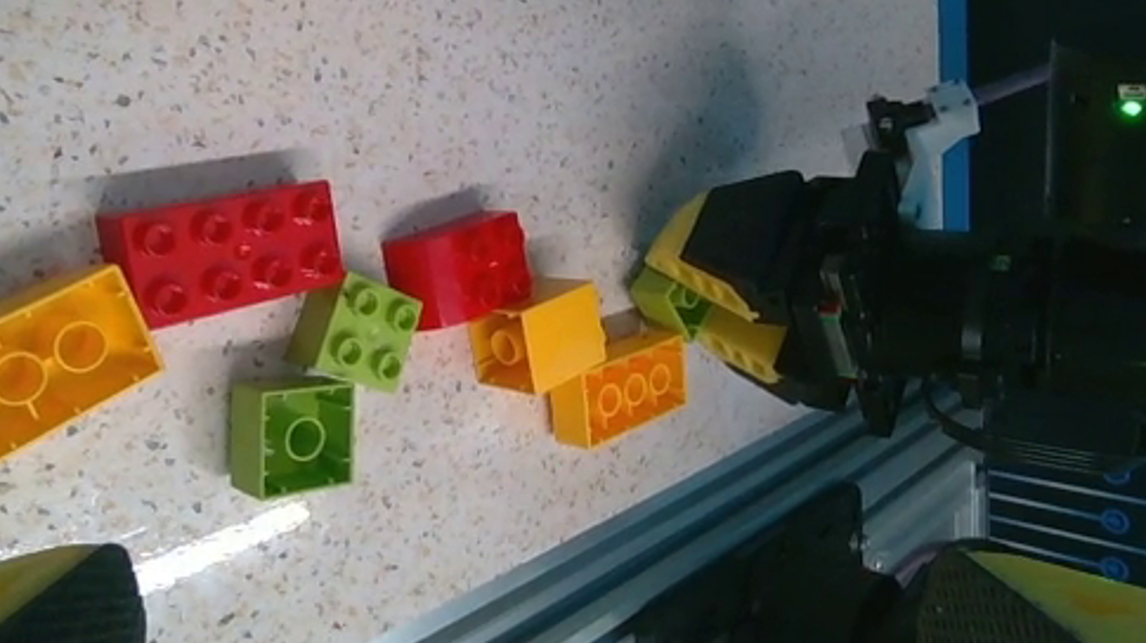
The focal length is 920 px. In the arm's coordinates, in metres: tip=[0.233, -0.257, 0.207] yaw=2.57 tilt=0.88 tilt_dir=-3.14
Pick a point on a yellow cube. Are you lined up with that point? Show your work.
Yellow cube: pixel (535, 343)
Going straight down, the gripper lands at: (7, 382)
Error right in the picture ~ 0.166 m
Error up in the picture ~ -0.004 m
Picture right, in the arm's axes = (cos(yaw), sin(yaw)) = (cos(2.57), sin(2.57)) = (-0.841, 0.541)
Picture up, in the arm's axes = (-sin(yaw), cos(yaw)) = (-0.541, -0.841)
Move = error right * picture right + error up * picture up = 0.166 * (-0.841, 0.541) + (-0.004) * (-0.541, -0.841) = (-0.137, 0.093) m
Goal = tip + move = (0.233, -0.257) + (-0.137, 0.093) = (0.096, -0.164) m
Distance to move = sqrt((-0.137)**2 + 0.093**2) = 0.166 m
Lined up (within 0.02 m)? 0.166 >= 0.02, so no
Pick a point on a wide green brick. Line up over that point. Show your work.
Wide green brick: pixel (662, 301)
Going straight down, the gripper lands at: (7, 382)
Error right in the picture ~ 0.251 m
Error up in the picture ~ 0.006 m
Picture right, in the arm's axes = (cos(yaw), sin(yaw)) = (cos(2.57), sin(2.57)) = (-0.841, 0.541)
Picture up, in the arm's axes = (-sin(yaw), cos(yaw)) = (-0.541, -0.841)
Move = error right * picture right + error up * picture up = 0.251 * (-0.841, 0.541) + 0.006 * (-0.541, -0.841) = (-0.214, 0.131) m
Goal = tip + move = (0.233, -0.257) + (-0.214, 0.131) = (0.019, -0.126) m
Distance to move = sqrt((-0.214)**2 + 0.131**2) = 0.251 m
Lined up before the move (within 0.02 m)? 0.251 >= 0.02, so no
